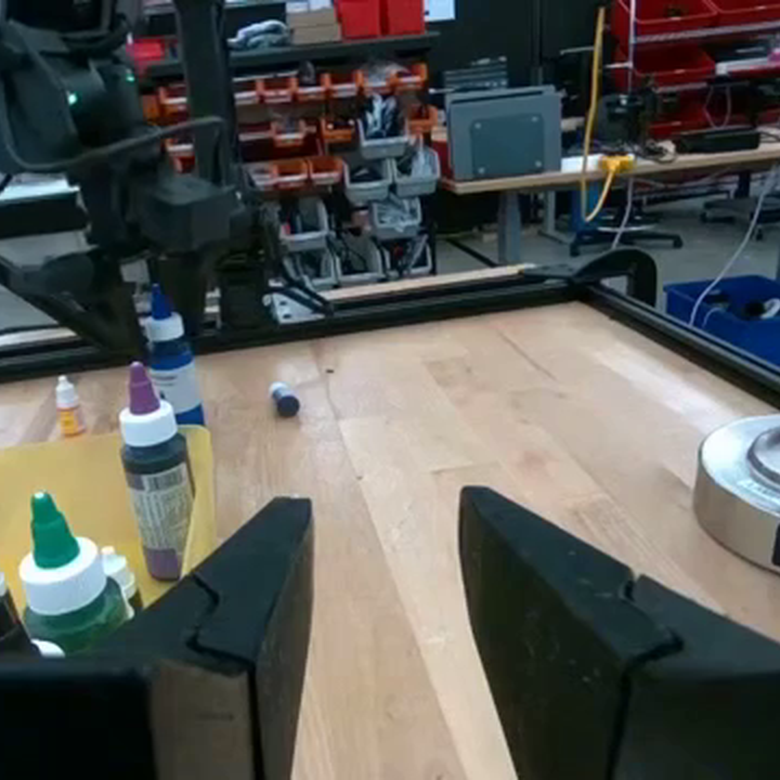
The straight-line distance between the gripper tips and the small bottle near [154, 445] is 259 mm.
